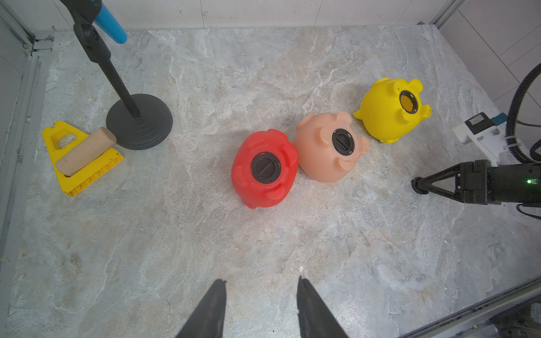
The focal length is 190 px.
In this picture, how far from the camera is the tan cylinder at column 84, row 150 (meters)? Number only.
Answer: 0.294
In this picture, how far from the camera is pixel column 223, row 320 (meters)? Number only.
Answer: 0.092
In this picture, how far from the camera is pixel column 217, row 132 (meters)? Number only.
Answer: 0.376
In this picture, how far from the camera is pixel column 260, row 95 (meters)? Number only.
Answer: 0.423
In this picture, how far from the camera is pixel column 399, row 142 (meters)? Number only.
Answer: 0.428
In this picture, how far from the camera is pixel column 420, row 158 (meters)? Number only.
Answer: 0.422
